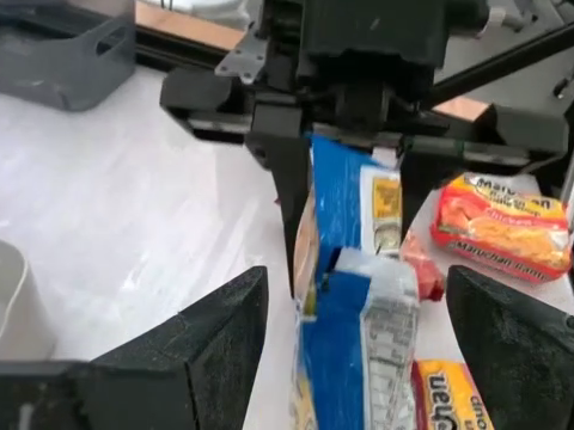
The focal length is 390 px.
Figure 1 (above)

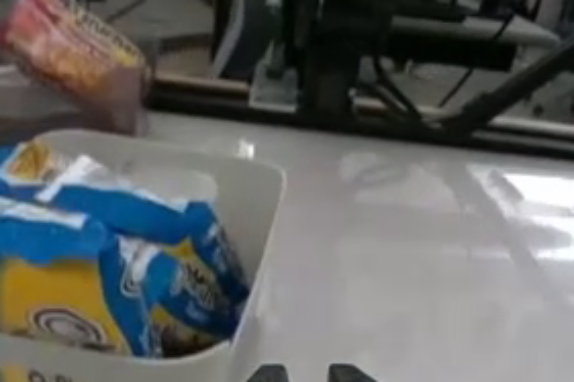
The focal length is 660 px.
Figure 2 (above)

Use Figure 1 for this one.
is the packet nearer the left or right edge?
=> right
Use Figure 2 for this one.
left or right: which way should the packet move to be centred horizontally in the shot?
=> right
